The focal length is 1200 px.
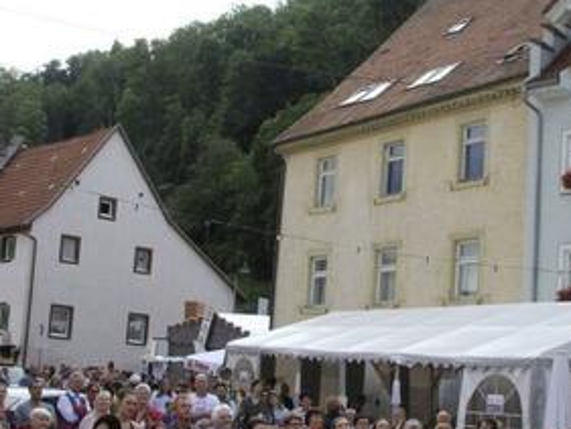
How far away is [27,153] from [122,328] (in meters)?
9.57

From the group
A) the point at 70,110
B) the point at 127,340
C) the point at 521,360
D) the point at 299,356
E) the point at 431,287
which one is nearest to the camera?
the point at 521,360

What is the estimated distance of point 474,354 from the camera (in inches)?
724

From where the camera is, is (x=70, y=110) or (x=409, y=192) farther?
(x=70, y=110)

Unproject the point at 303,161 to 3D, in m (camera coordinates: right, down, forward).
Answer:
(0.51, -1.46, 33.26)

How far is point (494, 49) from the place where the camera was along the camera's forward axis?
2868 centimetres

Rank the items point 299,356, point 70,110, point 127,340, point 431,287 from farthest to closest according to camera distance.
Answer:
point 70,110, point 127,340, point 431,287, point 299,356

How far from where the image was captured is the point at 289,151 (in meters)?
33.7

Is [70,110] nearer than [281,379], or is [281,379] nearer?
[281,379]

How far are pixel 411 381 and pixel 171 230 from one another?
21085 mm

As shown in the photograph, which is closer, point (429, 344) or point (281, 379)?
point (429, 344)

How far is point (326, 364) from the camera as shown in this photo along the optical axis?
1138 inches

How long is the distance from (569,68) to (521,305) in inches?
229

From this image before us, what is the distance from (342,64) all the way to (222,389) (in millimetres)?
28634

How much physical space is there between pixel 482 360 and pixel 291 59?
3537 centimetres

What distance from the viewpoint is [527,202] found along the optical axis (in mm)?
25499

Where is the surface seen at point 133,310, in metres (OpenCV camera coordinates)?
(-5.58, 3.51, 44.82)

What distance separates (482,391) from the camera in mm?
18991

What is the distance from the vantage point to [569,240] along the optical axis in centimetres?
2444

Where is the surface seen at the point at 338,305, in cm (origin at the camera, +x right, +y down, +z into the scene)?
(137, 236, 3109)

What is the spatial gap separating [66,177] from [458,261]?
2041cm

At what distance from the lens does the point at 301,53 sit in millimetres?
51458

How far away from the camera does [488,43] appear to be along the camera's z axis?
29357mm
